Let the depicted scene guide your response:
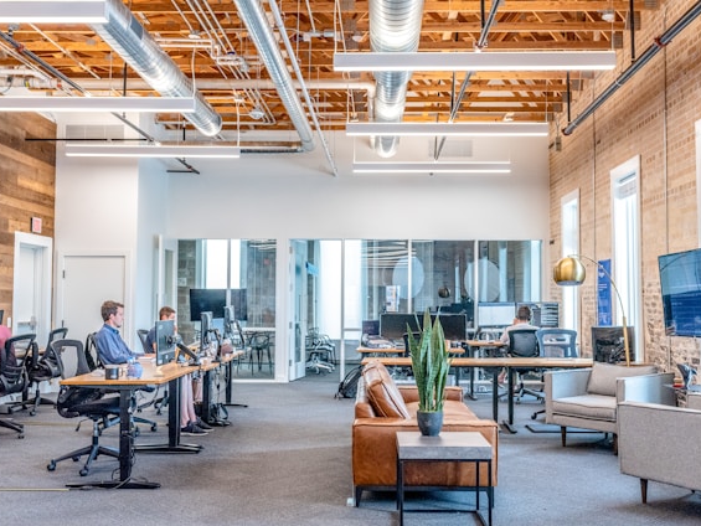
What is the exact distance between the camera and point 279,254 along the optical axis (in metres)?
11.9

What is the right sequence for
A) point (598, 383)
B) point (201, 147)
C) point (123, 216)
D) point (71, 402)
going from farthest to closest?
point (123, 216)
point (201, 147)
point (598, 383)
point (71, 402)

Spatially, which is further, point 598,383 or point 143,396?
point 143,396

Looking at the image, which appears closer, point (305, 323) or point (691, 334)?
point (691, 334)

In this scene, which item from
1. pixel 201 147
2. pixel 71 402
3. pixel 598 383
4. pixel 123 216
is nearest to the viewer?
pixel 71 402

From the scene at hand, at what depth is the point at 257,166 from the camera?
1194cm

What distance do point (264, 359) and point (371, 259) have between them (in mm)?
2440

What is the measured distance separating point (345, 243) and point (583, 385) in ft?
19.1

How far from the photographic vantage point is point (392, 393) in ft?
16.3

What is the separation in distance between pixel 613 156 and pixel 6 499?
7.25 m

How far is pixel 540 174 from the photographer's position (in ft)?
38.7

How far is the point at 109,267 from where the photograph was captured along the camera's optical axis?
1051 centimetres

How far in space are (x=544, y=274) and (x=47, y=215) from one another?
7757mm

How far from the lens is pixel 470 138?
39.0 ft

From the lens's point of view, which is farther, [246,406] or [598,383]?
[246,406]

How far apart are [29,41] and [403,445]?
22.5 feet

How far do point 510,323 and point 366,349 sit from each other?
288 cm

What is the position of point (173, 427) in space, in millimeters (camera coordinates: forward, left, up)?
(6214, 1541, -1428)

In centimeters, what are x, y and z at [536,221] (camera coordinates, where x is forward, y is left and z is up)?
(1174, -307, 69)

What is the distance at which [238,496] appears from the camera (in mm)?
4820

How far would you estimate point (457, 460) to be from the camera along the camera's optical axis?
162 inches

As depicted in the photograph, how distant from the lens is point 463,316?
8.75m

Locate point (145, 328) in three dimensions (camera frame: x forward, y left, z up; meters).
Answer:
(10.87, 3.11, -0.99)
